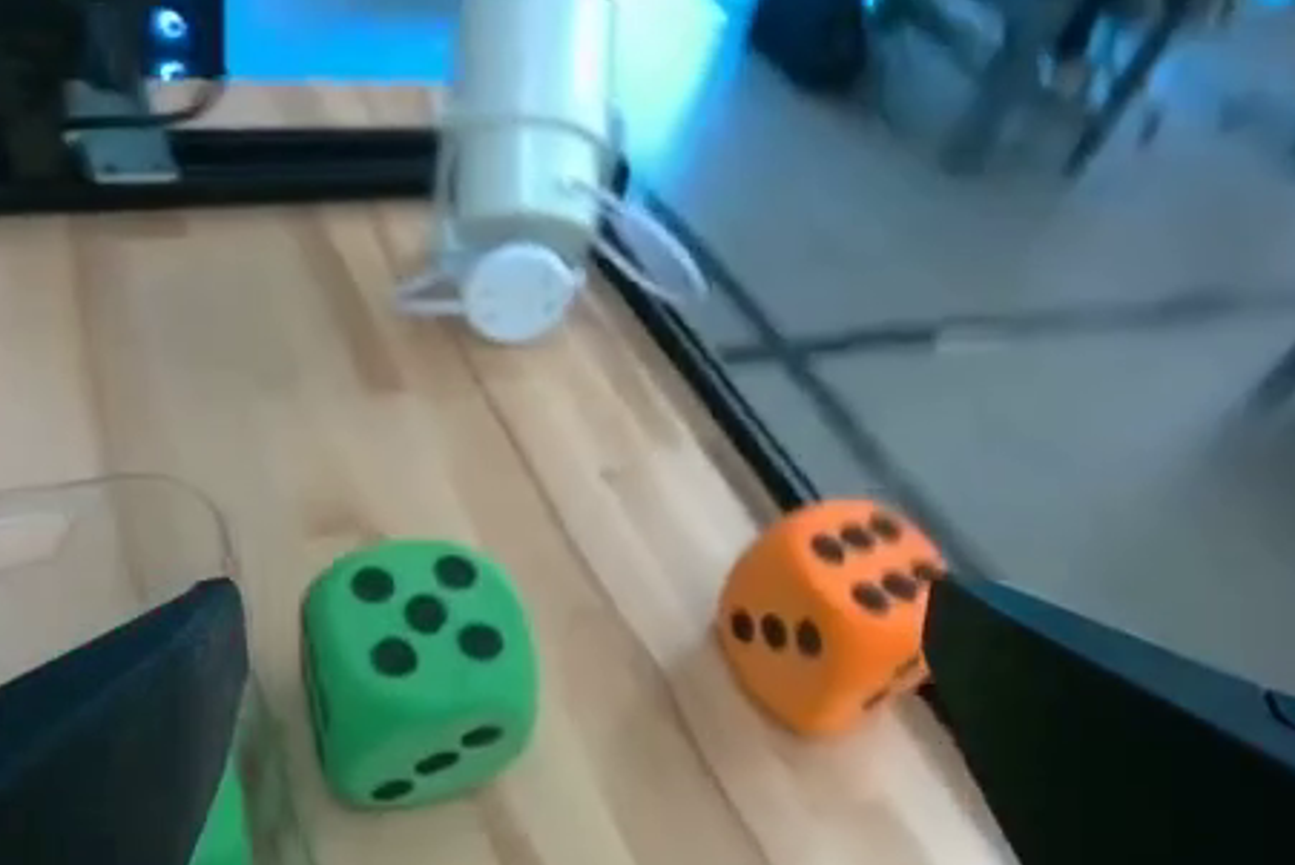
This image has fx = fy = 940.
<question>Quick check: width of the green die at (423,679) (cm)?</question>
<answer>around 8.4 cm</answer>
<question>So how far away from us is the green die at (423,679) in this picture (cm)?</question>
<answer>around 32.9 cm</answer>
